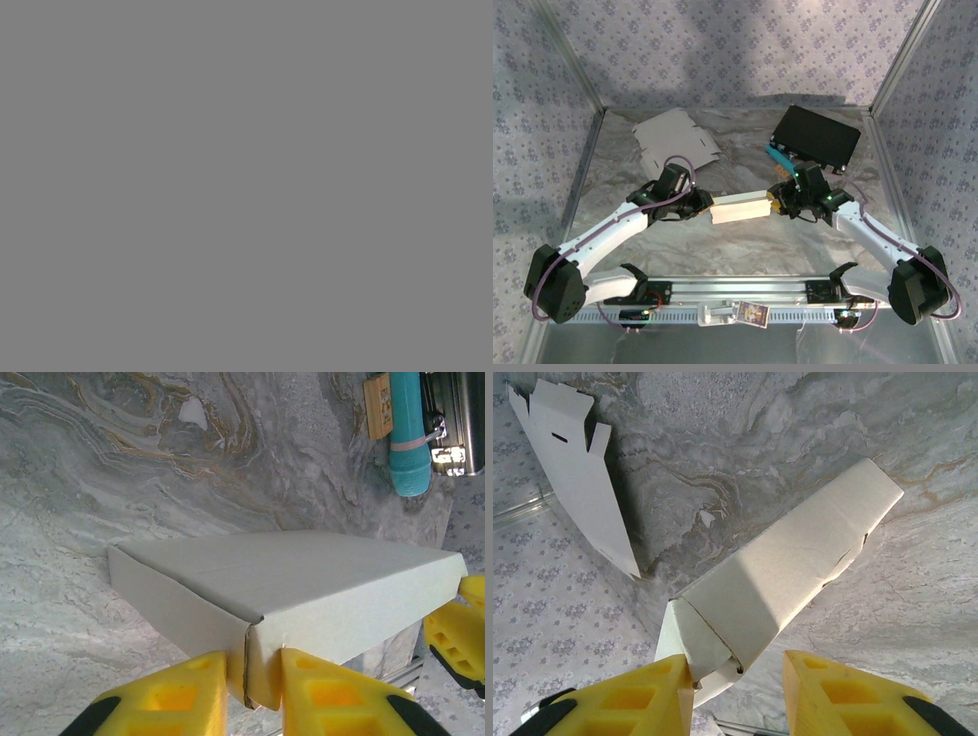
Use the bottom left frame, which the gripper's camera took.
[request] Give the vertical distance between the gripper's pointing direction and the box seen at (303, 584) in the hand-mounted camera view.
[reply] 1.0 cm up
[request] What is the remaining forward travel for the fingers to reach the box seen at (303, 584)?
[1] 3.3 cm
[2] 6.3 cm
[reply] 1
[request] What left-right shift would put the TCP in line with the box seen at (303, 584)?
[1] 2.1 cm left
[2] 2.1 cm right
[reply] 2
